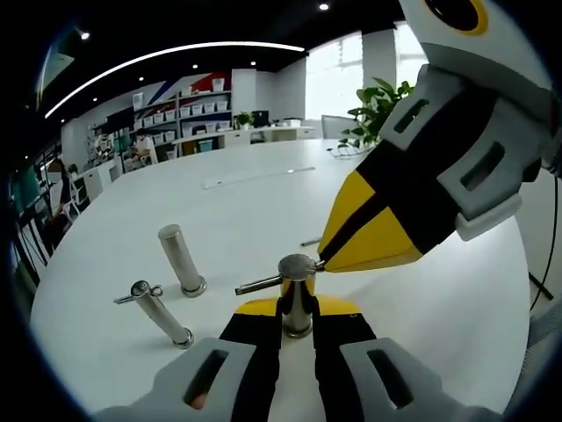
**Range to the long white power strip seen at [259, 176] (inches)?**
17.1

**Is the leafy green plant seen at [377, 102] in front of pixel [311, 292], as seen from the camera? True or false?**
false

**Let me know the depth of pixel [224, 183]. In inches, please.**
15.7

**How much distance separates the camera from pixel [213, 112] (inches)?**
158.3

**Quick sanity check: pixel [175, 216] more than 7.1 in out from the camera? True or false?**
true

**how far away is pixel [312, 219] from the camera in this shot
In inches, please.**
10.3

